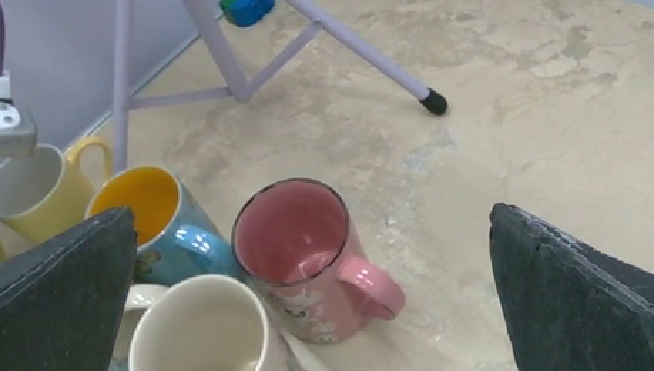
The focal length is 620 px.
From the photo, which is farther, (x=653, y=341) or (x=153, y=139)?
(x=153, y=139)

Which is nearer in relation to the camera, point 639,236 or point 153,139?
point 639,236

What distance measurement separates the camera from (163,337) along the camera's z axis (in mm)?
419

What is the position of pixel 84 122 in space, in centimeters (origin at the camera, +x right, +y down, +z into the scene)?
(-30.9, -8.1, 77.6)

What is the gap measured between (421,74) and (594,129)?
181 millimetres

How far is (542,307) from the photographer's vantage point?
0.12 m

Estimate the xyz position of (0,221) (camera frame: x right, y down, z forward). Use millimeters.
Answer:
(-320, 35, 600)

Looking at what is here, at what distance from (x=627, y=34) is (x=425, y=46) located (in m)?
0.20

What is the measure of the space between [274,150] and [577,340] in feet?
1.81

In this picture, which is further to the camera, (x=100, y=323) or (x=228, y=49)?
(x=228, y=49)

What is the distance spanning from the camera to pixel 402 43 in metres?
0.68

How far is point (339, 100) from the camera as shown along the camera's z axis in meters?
0.66

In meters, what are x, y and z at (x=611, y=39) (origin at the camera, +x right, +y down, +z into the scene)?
(0.285, -0.147, 0.614)

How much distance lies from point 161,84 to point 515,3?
1.390ft

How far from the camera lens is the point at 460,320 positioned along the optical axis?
1.632ft

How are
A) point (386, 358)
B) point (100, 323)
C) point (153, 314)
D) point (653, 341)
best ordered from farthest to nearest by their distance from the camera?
point (386, 358) > point (153, 314) > point (100, 323) > point (653, 341)

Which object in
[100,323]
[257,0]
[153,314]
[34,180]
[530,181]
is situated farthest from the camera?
[257,0]

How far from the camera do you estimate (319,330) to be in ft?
1.58

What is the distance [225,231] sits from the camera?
59.7cm

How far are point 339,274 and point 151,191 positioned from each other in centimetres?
19.6

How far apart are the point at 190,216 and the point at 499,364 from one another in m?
0.26

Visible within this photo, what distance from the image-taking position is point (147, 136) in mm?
697

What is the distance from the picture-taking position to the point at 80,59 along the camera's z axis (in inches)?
28.78
